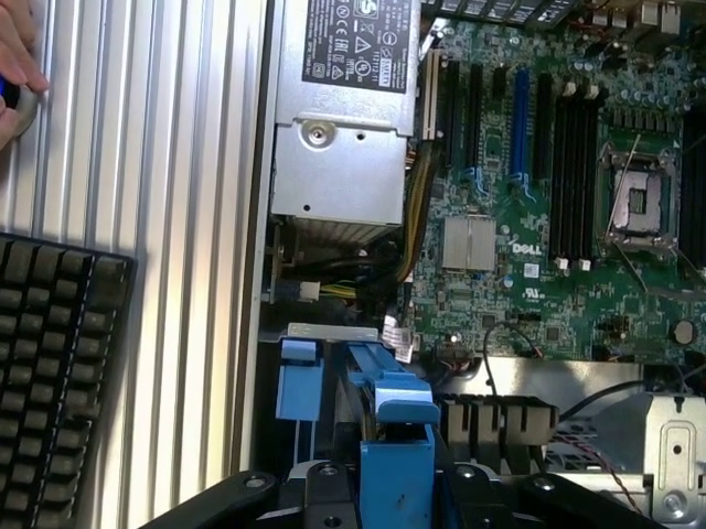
distance camera to the spot at pixel 64,269 (m) ... 0.310
distance camera to the spot at pixel 108,495 (m) ... 0.348
distance camera to the spot at pixel 269,185 (m) ... 0.200
distance camera to the spot at pixel 681,244 (m) ... 0.378
distance camera to the spot at pixel 552,155 (m) ... 0.368
